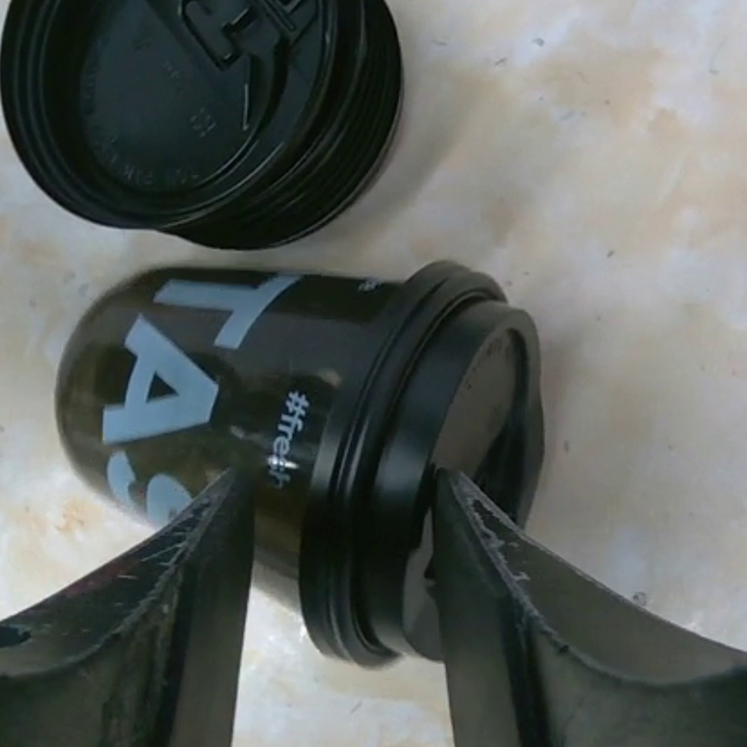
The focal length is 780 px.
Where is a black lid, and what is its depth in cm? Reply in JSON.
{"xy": [202, 60], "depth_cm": 19.8}
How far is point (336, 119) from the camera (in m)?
0.193
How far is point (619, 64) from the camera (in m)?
0.219
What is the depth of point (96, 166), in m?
0.203
